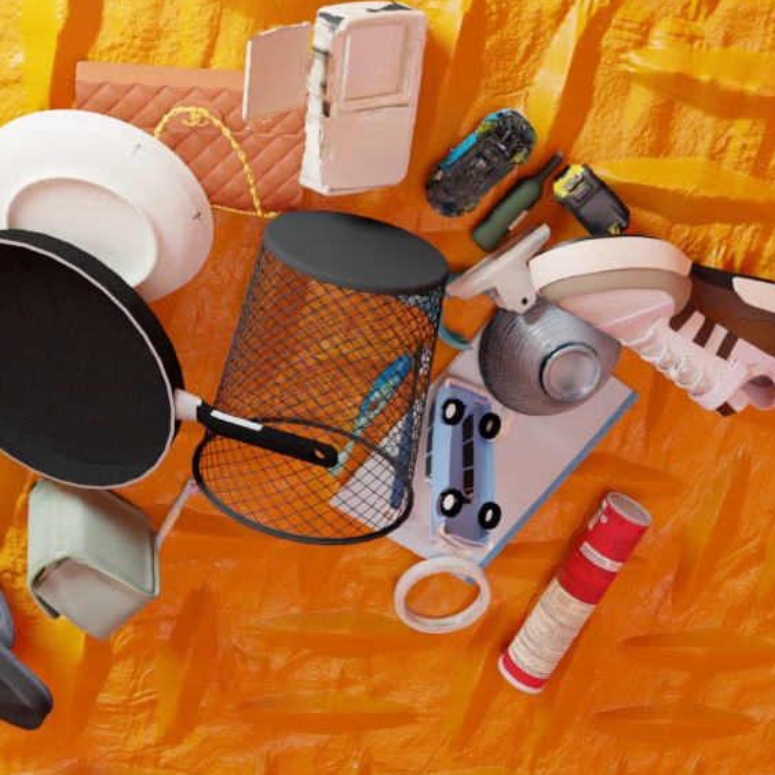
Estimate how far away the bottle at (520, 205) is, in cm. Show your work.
Edges: (562, 154), (476, 246)
Actual span across the view: about 10.6 cm
Span in the image = sqrt((562 - 476)^2 + (246 - 154)^2) = 126 px
Focal length: about 1260 px
Depth = focal length * actual span / span in the image = 1260 * 10.6 / 126 = 106.0 cm
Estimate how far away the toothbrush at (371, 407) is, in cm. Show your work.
Edges: (408, 353), (328, 471)
Actual span across the view: about 12.7 cm
Span in the image = sqrt((408 - 328)^2 + (471 - 353)^2) = 143 px
Depth = focal length * actual span / span in the image = 1260 * 12.7 / 143 = 111.9 cm
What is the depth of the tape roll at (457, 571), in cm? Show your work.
Edges: (393, 594), (491, 594)
Actual span across the view: about 9.5 cm
Span in the image = 491 - 393 = 98 px
Depth = focal length * actual span / span in the image = 1260 * 9.5 / 98 = 122.1 cm
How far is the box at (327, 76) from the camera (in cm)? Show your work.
Edges: (334, 4), (334, 196)
Actual span across the view: about 14.2 cm
Span in the image = 196 - 4 = 192 px
Depth = focal length * actual span / span in the image = 1260 * 14.2 / 192 = 93.2 cm
